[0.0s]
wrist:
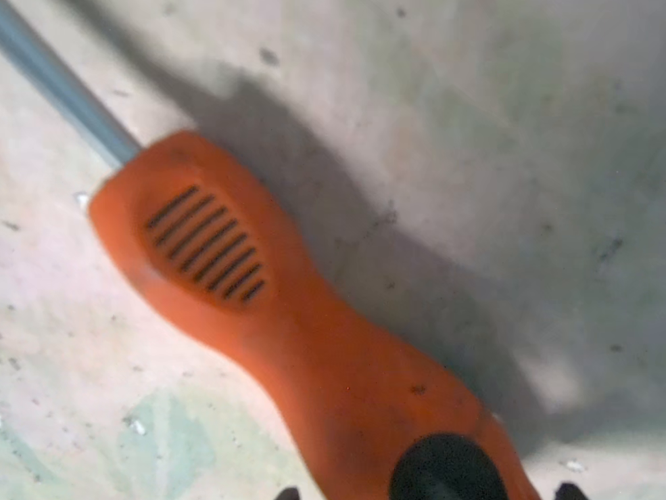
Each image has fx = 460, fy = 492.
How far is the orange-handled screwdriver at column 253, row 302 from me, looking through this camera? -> 72 mm.
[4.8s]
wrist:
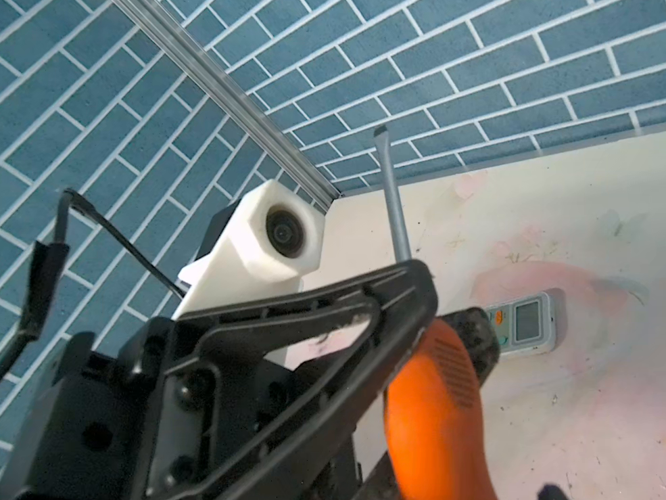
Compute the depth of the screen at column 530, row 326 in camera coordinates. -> 385 mm.
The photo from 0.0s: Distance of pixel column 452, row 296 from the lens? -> 83 mm.
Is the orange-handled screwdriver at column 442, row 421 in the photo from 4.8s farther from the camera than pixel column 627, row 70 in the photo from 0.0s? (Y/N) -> Y.
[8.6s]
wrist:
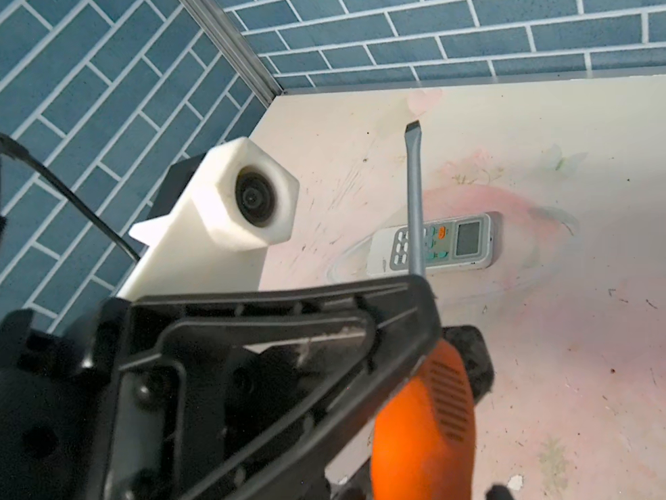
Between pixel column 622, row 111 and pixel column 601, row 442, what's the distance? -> 309 mm.
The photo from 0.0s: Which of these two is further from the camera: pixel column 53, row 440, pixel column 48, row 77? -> Pixel column 53, row 440.
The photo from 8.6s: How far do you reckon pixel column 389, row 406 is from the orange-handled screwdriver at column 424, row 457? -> 12 mm.
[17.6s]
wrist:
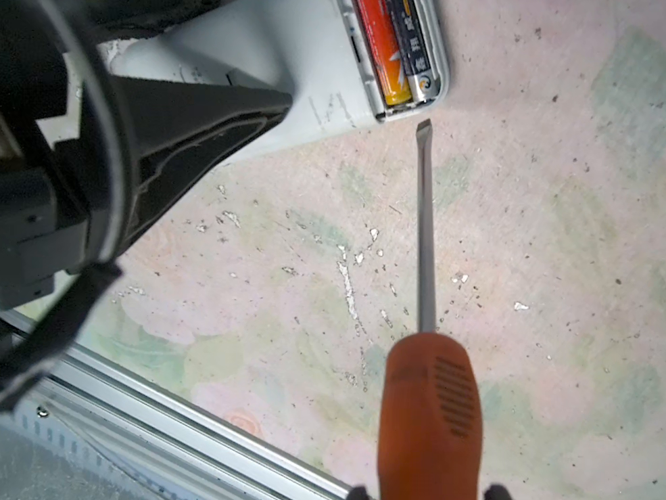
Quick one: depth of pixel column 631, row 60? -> 145 mm.
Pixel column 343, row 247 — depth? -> 230 mm.
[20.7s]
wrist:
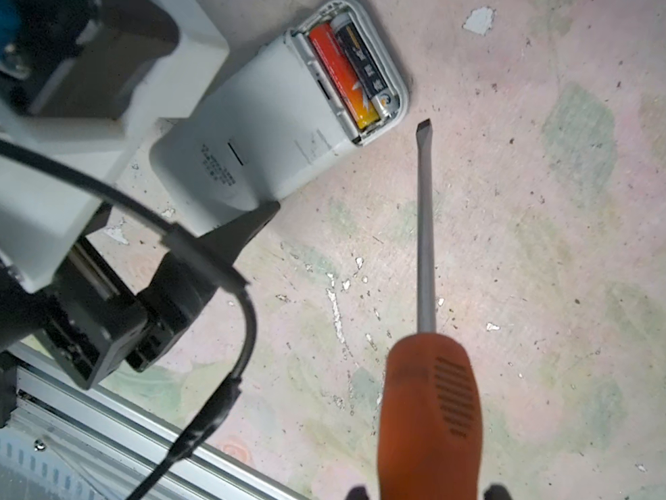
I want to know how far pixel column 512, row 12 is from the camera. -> 176 mm.
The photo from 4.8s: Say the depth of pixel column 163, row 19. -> 733 mm.
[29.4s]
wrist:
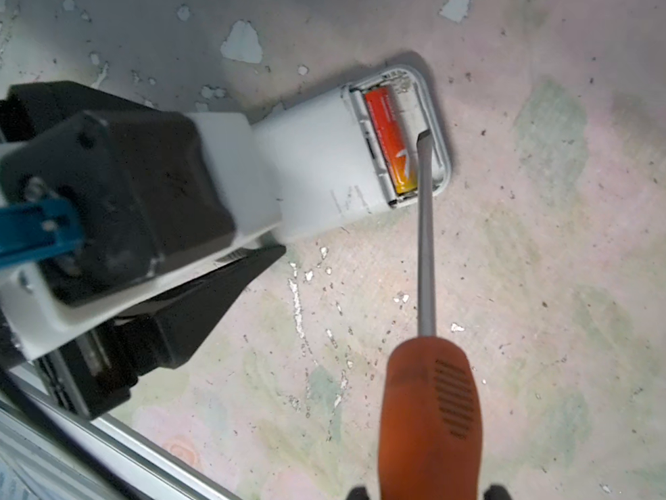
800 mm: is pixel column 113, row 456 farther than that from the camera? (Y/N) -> N.
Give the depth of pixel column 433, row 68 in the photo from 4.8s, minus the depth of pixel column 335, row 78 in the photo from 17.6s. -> 381 mm.
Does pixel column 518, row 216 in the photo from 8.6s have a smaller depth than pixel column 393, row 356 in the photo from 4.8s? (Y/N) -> N.
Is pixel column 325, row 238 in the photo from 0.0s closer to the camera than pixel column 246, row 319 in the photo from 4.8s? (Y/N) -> Y.
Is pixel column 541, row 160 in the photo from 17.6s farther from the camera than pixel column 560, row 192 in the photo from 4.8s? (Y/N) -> N.
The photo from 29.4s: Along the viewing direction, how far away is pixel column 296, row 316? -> 260 mm.
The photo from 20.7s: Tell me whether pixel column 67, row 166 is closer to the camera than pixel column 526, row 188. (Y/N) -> Y.
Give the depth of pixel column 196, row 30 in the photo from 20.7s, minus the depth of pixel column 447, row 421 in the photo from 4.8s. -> 69 mm.
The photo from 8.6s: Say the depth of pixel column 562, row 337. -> 345 mm.
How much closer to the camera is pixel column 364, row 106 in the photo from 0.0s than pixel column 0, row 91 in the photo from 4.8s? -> 573 mm.
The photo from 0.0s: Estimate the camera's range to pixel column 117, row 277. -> 102 mm.
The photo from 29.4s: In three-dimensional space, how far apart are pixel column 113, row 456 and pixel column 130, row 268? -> 303 mm.
